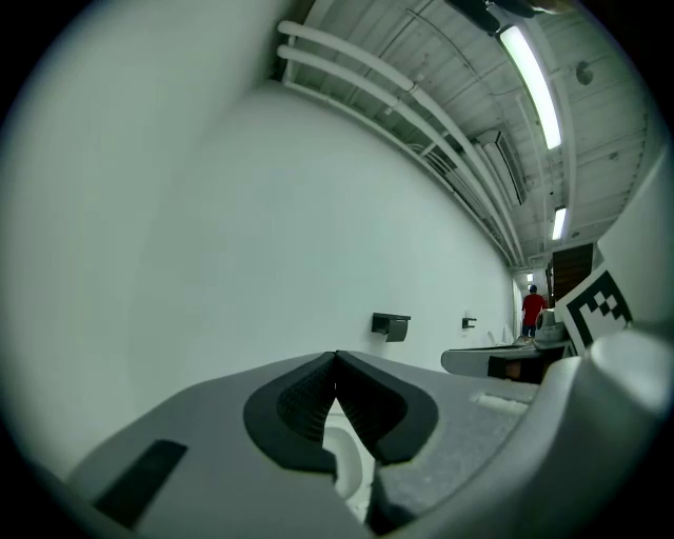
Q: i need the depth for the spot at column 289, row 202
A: 67.5 cm from the camera.
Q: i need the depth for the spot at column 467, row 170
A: 116.1 cm from the camera.
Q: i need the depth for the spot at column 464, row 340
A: 121.3 cm from the camera.
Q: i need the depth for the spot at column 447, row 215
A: 137.9 cm from the camera.
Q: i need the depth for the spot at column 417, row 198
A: 115.8 cm from the camera.
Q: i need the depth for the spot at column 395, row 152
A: 116.9 cm from the camera.
